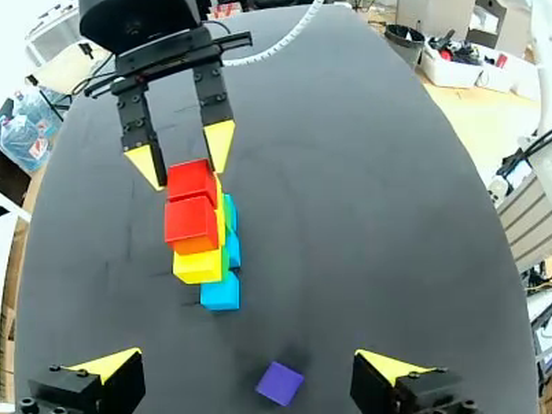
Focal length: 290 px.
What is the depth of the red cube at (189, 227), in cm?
19.9
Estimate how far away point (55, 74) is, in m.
1.111
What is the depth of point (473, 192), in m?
0.278
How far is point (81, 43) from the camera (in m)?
0.996
